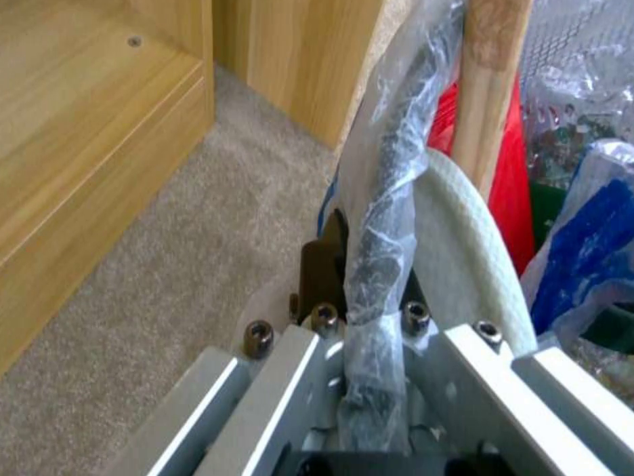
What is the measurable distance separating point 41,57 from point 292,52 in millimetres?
277

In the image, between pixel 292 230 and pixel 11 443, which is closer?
pixel 11 443

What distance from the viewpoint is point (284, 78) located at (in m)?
0.475

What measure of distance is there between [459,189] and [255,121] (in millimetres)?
416

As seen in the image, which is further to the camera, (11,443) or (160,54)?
(160,54)

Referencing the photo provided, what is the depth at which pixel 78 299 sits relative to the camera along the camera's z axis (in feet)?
1.095

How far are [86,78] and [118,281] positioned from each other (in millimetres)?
161

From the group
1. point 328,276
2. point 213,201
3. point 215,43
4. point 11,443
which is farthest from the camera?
point 215,43

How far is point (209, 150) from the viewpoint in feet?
1.474

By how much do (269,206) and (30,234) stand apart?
0.246 m

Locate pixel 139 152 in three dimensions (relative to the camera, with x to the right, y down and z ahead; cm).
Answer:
(-18.8, -6.8, 34.3)

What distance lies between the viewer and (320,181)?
0.479 m

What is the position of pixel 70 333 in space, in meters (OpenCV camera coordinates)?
(-0.244, 0.071, 0.319)

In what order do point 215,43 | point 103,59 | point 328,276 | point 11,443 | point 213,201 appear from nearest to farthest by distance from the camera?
point 328,276 < point 11,443 < point 103,59 < point 213,201 < point 215,43

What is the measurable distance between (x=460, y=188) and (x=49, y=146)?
0.347 m

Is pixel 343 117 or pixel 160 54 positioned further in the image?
pixel 343 117

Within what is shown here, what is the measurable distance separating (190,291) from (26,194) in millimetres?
157

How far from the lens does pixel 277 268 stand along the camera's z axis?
40.9 cm

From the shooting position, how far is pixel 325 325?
9.6 centimetres

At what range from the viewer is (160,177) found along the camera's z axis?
15.62 inches

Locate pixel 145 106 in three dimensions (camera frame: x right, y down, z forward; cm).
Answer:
(-17.9, -10.2, 33.9)

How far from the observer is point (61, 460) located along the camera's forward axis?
0.918 feet

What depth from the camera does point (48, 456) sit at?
27.9 cm
